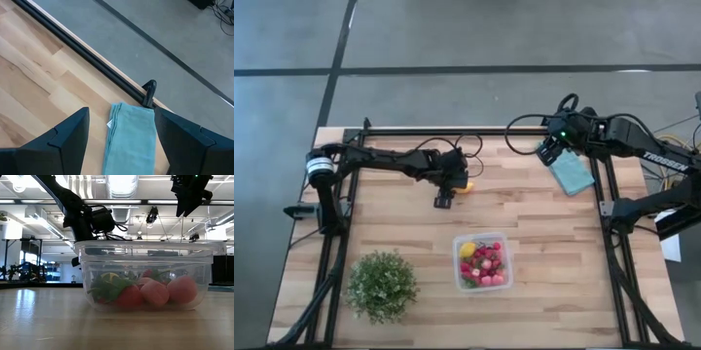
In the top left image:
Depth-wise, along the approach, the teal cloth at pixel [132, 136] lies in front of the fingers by 21.3 centimetres.
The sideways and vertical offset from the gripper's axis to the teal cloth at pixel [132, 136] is 3.7 centimetres to the right and 18.5 centimetres down.
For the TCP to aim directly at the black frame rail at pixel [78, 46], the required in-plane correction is 9.9 centimetres to the left and 0.8 centimetres up.
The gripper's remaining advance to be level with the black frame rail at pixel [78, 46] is 33.4 centimetres.
